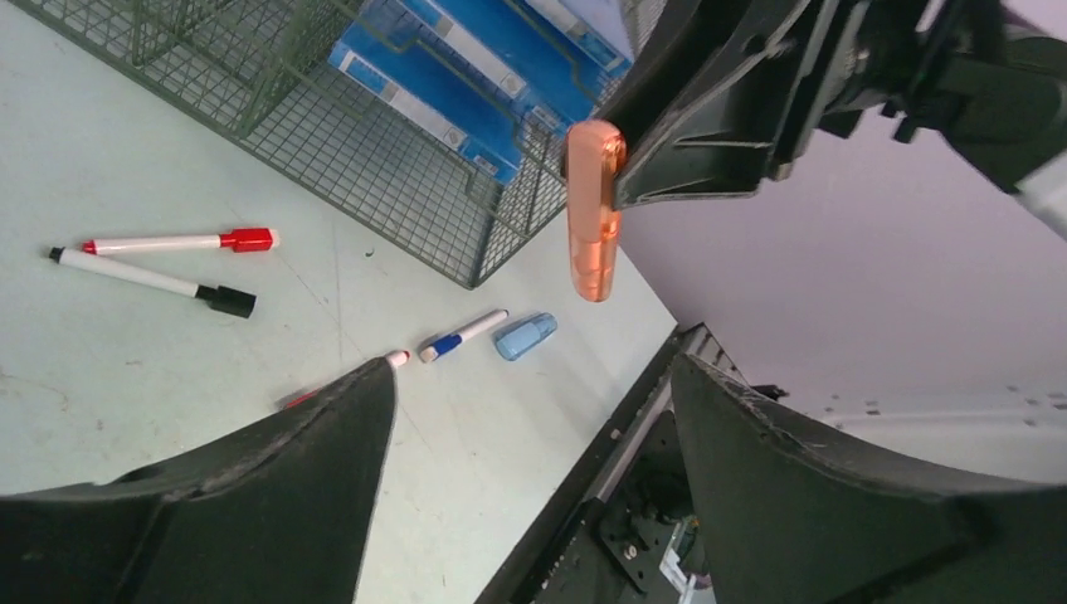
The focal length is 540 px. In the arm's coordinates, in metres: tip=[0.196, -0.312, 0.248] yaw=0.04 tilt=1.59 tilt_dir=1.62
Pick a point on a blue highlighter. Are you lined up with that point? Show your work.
Blue highlighter: at (524, 334)
Going straight down, the gripper lands at: (254, 561)
Error right in the image ≈ 0.166 m
Error up in the image ≈ 0.223 m
Image right, in the arm's axes = (cos(yaw), sin(yaw)) = (cos(0.04), sin(0.04)) = (0.999, 0.040)
Image up, in the arm's axes = (-sin(yaw), cos(yaw)) = (-0.040, 0.999)
Move = error right × image right + error up × image up = 0.166 × (0.999, 0.040) + 0.223 × (-0.040, 0.999) = (0.157, 0.229) m
Target = tip + move = (0.196, -0.312) + (0.157, 0.229) = (0.353, -0.083) m
Distance to move = √(0.157² + 0.229²) = 0.278 m
Lined up (within 0.02 m)? 0.278 ≥ 0.02, so no
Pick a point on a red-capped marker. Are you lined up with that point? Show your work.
Red-capped marker: at (245, 239)
Going straight down, the gripper lands at: (254, 561)
Error right in the image ≈ -0.073 m
Error up in the image ≈ 0.189 m
Image right, in the arm's axes = (cos(yaw), sin(yaw)) = (cos(0.04), sin(0.04)) = (0.999, 0.040)
Image up, in the arm's axes = (-sin(yaw), cos(yaw)) = (-0.040, 0.999)
Move = error right × image right + error up × image up = -0.073 × (0.999, 0.040) + 0.189 × (-0.040, 0.999) = (-0.080, 0.186) m
Target = tip + move = (0.196, -0.312) + (-0.080, 0.186) = (0.116, -0.126) m
Distance to move = √((-0.080)² + 0.186²) = 0.202 m
Lined up (within 0.02 m)? 0.202 ≥ 0.02, so no
